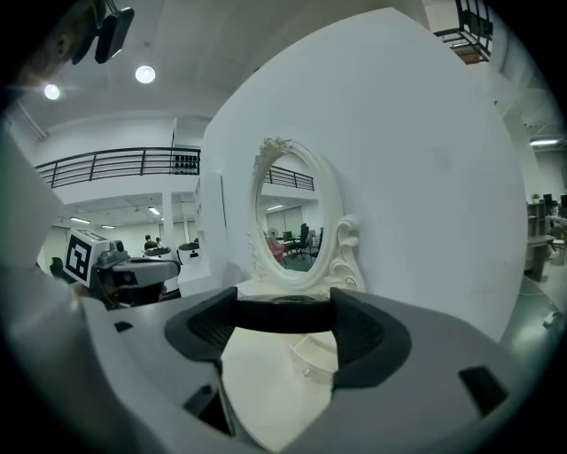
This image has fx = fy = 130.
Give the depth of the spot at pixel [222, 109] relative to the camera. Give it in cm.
Approximately 149 centimeters
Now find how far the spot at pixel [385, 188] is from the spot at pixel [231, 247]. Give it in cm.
Approximately 133 centimeters
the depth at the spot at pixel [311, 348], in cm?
Approximately 35 centimeters
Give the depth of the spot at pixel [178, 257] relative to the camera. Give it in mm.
Approximately 2429 millimeters
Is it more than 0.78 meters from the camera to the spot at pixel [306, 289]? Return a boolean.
False
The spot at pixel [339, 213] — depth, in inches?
Approximately 15 inches
